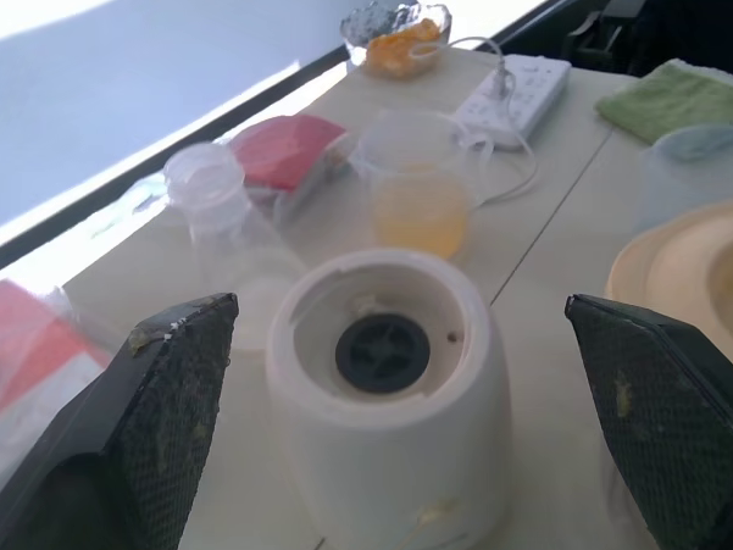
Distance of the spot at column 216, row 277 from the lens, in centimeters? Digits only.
39.0
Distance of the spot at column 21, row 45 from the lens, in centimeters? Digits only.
55.2
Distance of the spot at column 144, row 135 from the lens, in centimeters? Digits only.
70.6
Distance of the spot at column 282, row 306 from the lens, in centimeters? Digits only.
24.2
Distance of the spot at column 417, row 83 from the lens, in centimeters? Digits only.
69.3
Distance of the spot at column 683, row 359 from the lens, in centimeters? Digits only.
6.9
